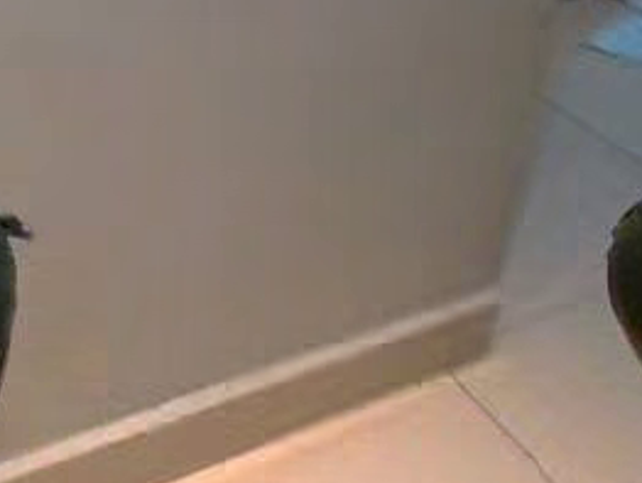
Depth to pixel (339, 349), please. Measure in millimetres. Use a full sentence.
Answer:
Pixel (339, 349) is at a depth of 1078 mm.
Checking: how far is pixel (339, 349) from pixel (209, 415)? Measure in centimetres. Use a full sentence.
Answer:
Going straight from pixel (339, 349) to pixel (209, 415) covers 16.3 cm.
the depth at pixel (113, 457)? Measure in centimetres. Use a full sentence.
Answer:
The z-distance from the camera to pixel (113, 457) is 96.6 cm.
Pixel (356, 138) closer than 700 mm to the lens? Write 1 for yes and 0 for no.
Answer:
0
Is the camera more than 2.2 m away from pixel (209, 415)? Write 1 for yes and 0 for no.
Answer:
0
